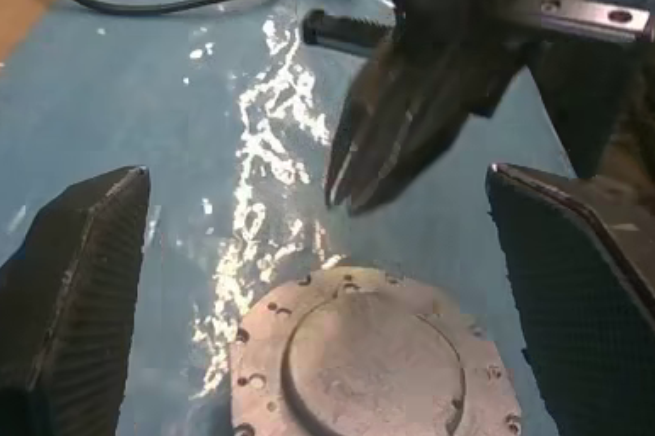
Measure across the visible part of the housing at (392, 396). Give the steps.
True size ≈ 8.7 cm
Edges: (231, 396), (515, 396)
Size in pixels = 515 - 231 = 284 px
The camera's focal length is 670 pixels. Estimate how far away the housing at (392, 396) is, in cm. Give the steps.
Distance = focal length × true size / size in pixels = 670 × 8.7 / 284 = 20.5 cm
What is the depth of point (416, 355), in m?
0.21
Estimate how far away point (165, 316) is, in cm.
27.1
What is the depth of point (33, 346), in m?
0.06
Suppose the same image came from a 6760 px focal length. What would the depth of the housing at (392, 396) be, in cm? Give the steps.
Distance = focal length × true size / size in pixels = 6760 × 8.7 / 284 = 207.1 cm
